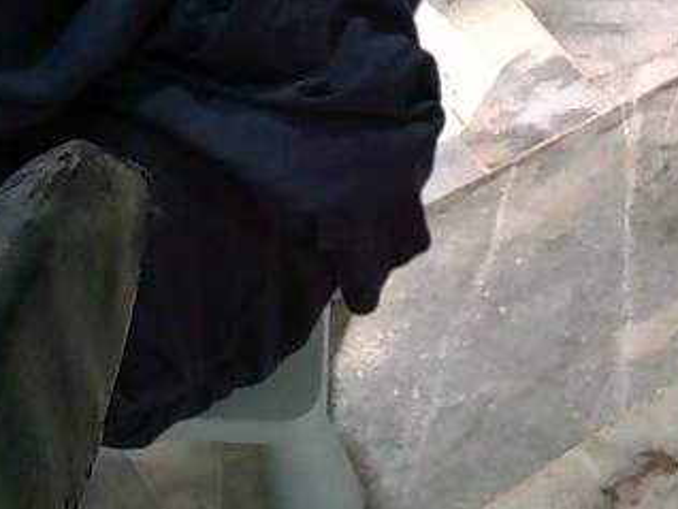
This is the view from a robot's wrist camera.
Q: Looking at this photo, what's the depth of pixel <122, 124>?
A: It's roughly 29.0 centimetres from the lens.
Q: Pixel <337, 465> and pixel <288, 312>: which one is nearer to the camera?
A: Should be pixel <288, 312>.
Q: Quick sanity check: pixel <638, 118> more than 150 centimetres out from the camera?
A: No.
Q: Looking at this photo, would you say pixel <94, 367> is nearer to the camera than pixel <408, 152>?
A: Yes.
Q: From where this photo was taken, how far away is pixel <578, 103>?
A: About 106.4 centimetres from the camera.
